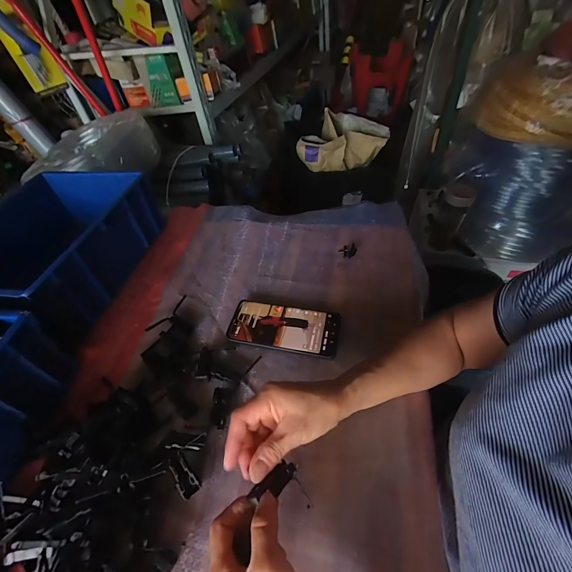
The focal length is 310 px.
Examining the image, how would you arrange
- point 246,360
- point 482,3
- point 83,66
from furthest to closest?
point 83,66 > point 482,3 > point 246,360

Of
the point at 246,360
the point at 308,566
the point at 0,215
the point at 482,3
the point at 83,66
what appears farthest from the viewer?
the point at 83,66

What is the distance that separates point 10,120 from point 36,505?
5.838 feet

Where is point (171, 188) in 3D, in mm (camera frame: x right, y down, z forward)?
(-314, -267, 845)

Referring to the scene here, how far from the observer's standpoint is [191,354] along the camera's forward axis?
18.06 inches

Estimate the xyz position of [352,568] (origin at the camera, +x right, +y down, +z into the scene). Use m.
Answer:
(0.062, 0.263, 0.286)

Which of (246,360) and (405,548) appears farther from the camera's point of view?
(246,360)

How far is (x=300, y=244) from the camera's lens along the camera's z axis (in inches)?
24.11

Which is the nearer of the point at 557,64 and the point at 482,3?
the point at 557,64

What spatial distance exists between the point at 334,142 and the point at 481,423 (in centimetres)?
109.0

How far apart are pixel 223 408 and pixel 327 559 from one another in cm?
18.4

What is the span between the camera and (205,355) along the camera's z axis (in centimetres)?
44.4

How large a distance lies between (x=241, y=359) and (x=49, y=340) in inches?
10.28

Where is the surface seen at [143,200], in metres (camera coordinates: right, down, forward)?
(-0.284, -0.171, 0.613)

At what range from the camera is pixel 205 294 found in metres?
0.54

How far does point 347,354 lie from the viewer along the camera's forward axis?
0.43m

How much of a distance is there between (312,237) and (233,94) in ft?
2.41

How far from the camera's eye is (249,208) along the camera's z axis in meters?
0.72

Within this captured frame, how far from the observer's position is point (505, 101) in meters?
0.68

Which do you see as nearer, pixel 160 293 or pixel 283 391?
pixel 283 391

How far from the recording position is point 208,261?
1.945ft

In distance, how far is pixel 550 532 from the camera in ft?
0.55

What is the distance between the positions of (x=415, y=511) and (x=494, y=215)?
30.71 inches
